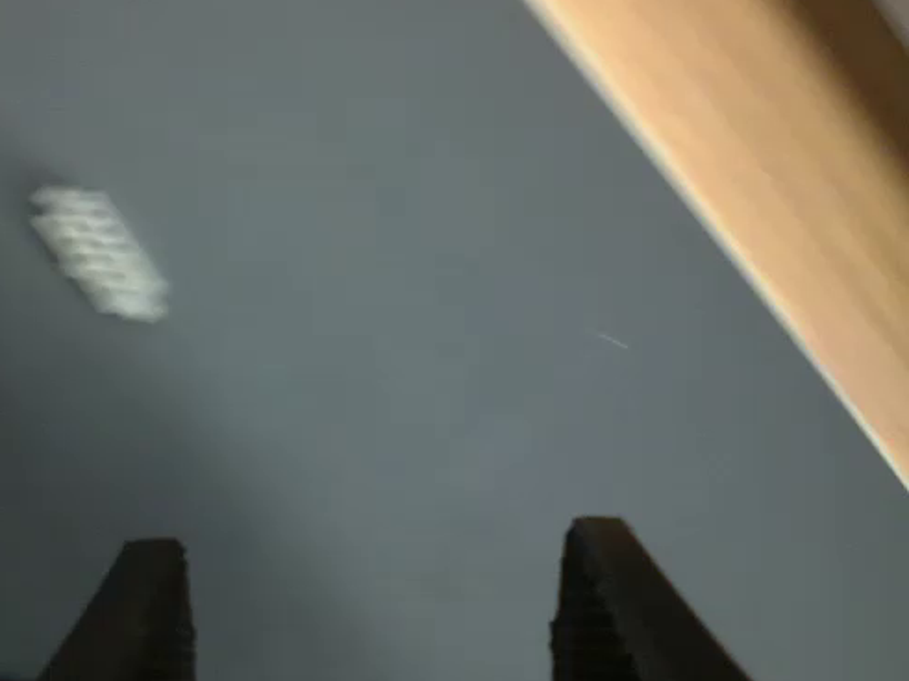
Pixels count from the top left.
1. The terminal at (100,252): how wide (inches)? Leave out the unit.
0.7
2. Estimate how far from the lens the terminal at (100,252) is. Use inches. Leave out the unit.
9.6
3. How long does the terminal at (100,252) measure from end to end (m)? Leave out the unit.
0.036
